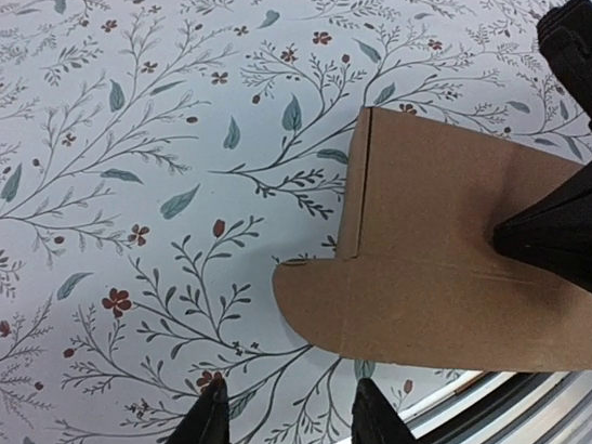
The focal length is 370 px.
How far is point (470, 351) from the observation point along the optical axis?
15.9 centimetres

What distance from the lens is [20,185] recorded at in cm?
23.1

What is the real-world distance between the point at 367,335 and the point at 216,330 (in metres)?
0.096

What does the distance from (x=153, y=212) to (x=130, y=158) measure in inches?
1.83

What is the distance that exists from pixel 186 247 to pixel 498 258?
18.6cm

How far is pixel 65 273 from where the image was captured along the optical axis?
8.48 inches

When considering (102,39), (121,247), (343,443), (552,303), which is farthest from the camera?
(102,39)

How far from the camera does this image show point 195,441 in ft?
0.211

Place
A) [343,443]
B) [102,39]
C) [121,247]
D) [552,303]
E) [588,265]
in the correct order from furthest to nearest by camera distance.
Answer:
[102,39], [121,247], [343,443], [552,303], [588,265]

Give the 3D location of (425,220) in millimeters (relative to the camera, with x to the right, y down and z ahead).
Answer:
(68, -1, 185)

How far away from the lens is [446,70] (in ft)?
0.923

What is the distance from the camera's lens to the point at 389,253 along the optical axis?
178mm

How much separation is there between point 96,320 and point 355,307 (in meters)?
0.163

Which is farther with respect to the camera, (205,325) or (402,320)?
(205,325)

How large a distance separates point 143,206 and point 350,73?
185mm

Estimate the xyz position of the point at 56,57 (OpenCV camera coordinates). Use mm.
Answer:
(-221, -149, 268)

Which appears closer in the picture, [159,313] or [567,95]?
[159,313]

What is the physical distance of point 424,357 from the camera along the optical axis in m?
0.157

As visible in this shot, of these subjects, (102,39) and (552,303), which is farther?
(102,39)

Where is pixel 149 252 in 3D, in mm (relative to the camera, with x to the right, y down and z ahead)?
(-94, 20, 224)

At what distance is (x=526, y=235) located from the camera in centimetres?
15.8

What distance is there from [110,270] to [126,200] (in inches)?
1.90

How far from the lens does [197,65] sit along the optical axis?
268 millimetres
